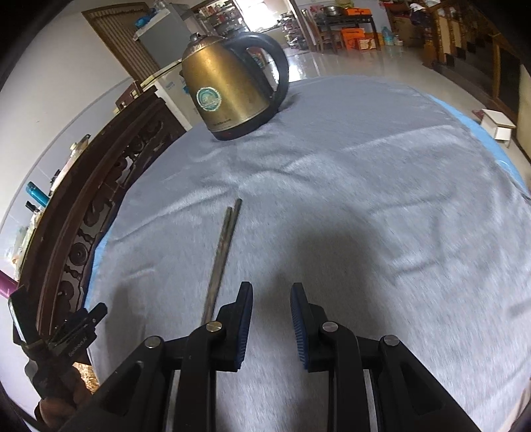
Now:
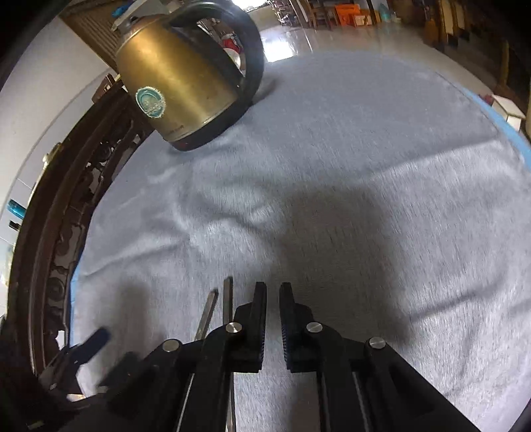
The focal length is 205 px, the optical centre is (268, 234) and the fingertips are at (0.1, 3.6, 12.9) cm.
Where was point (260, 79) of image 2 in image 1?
[286, 93]
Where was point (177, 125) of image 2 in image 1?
[225, 119]
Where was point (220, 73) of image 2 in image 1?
[258, 85]
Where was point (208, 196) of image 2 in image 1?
[252, 161]
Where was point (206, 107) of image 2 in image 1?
[248, 108]
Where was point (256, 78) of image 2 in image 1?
[283, 92]
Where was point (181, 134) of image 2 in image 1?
[226, 126]
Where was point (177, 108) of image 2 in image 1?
[226, 106]
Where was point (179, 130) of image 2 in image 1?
[225, 122]
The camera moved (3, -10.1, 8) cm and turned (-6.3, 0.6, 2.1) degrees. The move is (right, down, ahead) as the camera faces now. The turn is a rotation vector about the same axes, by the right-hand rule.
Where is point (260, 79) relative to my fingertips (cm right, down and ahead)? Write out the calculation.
Same point in image 1: (286, 93)
Lens distortion: too large to triangulate
Estimated depth ≈ 20.7 cm
Right of the camera ≈ -1.1 cm
Down from the camera ≈ -19.8 cm
From the fingertips = (right, down, depth) − fingertips = (-1.1, -19.8, 20.7) − (0.1, 3.6, 12.9) = (-1.2, -23.4, 7.8) cm
Between the fingers? no
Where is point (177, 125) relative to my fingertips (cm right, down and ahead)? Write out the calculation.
Same point in image 1: (225, 119)
Lens distortion: too large to triangulate
Estimated depth ≈ 22.4 cm
Right of the camera ≈ -12.2 cm
Down from the camera ≈ -14.5 cm
From the fingertips = (right, down, depth) − fingertips = (-12.2, -14.5, 22.4) − (0.1, 3.6, 12.9) = (-12.3, -18.1, 9.5) cm
Between the fingers? no
